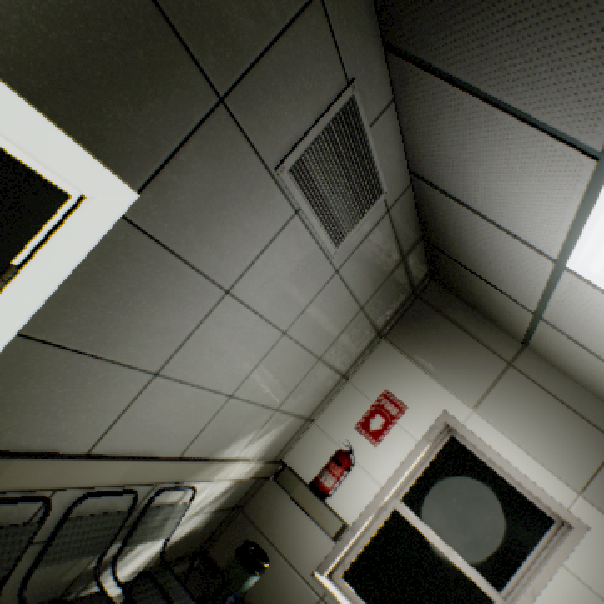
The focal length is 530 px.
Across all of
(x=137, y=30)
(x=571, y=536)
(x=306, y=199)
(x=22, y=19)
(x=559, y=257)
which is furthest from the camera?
(x=571, y=536)

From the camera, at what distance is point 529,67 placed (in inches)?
64.6

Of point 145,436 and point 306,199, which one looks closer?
point 306,199

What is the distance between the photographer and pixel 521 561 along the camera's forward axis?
4202mm

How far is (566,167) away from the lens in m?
1.94

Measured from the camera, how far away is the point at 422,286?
483cm

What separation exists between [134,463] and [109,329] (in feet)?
3.18

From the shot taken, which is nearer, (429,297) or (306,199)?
(306,199)

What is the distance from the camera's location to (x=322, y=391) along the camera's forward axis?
450 cm

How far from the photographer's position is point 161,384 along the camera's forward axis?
2522 millimetres

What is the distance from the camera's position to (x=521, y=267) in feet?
10.0

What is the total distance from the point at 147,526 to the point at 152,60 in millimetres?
2707

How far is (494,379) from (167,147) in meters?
3.65

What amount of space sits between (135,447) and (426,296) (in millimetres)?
3017

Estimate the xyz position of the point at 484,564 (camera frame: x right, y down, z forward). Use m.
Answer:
(1.48, 2.12, 4.27)

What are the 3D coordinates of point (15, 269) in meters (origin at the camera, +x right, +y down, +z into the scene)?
(-0.80, -0.09, 1.53)

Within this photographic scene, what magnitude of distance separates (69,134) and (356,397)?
12.4 feet

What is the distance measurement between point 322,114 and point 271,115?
0.95 ft

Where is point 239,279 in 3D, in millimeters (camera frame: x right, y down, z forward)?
(-283, -106, 2465)

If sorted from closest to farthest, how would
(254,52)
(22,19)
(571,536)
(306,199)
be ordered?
(22,19) < (254,52) < (306,199) < (571,536)

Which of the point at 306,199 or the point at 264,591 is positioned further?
the point at 264,591

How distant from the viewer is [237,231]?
2.23 m

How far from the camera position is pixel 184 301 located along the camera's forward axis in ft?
7.39
